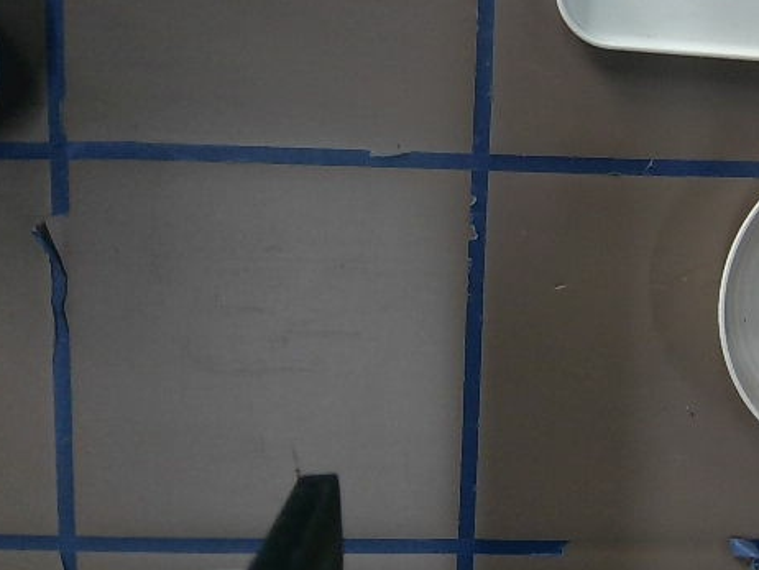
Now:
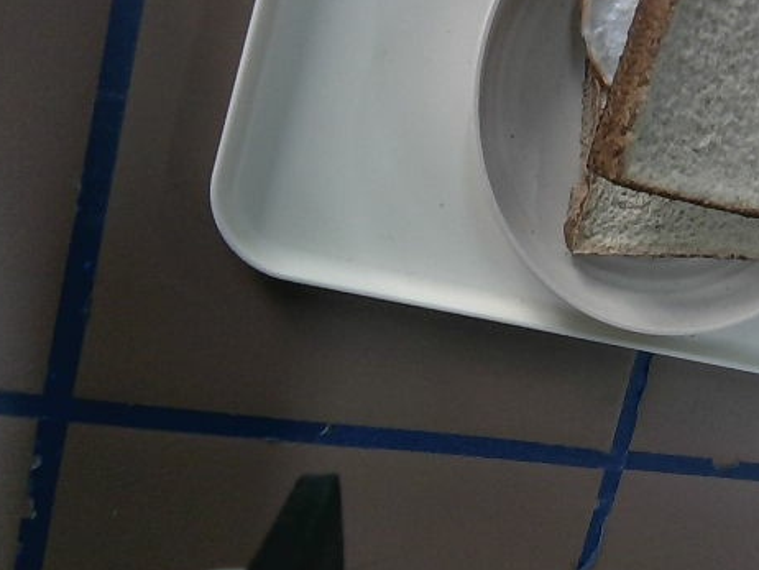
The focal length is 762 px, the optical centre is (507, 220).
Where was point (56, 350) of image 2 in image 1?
[477, 120]
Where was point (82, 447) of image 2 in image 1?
[500, 184]
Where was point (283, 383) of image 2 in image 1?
[617, 129]
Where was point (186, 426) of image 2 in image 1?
[560, 164]
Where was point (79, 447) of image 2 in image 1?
[498, 184]
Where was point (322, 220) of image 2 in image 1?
[625, 9]
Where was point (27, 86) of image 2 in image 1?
out of view
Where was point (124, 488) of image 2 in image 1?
[527, 212]
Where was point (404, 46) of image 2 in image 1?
out of view
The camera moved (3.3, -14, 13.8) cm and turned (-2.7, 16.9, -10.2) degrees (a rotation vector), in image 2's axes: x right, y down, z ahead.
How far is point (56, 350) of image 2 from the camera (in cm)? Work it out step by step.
Match in image 1: (477, 120)
Lens distortion: small
Without the rotation = (477, 120) rotated by (2.7, -16.9, 10.2) degrees = (266, 52)
Shift in y = 52 − 350 = -298 px
Pixels from centre = 52 − 220 = -168 px
Depth = (focal length × move down − pixels from centre × move ahead) / shift = (762 × (-14) − (-168) × 13.8) / (-298) = (-10668 − (-2318.4)) / (-298) = -8349.6 / (-298) = 28.0 cm
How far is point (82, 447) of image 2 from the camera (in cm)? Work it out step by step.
Match in image 1: (500, 184)
Lens distortion: small
Without the rotation = (500, 184) rotated by (2.7, -16.9, 10.2) degrees = (279, 124)
Shift in y = 124 − 447 = -323 px
Pixels from centre = 124 − 220 = -96 px
Depth = (focal length × move down − pixels from centre × move ahead) / shift = (762 × (-14) − (-96) × 13.8) / (-323) = (-10668 − (-1324.8)) / (-323) = -9343.2 / (-323) = 28.9 cm
